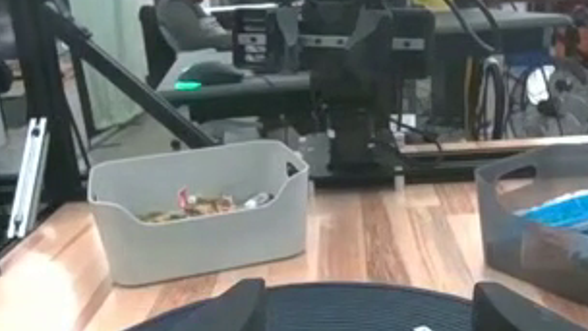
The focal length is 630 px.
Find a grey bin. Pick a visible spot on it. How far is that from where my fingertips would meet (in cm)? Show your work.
Where the fingertips would meet: pixel (371, 303), depth ≈ 10.9 cm
Grey bin: pixel (207, 242), depth ≈ 55.1 cm
Forward = object depth - fingertip depth = 55.1 - 10.9 = 44.2 cm
Right of the fingertips ≈ -10.1 cm
Down from the fingertips ≈ 2.2 cm
Straight-line distance = sqrt(forward^2 + right^2 + down^2) = sqrt(44.2^2 + (-10.1)^2 + 2.2^2) = 45.4 cm
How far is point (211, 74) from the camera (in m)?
1.165
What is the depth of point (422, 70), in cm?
58.7
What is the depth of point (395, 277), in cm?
53.3
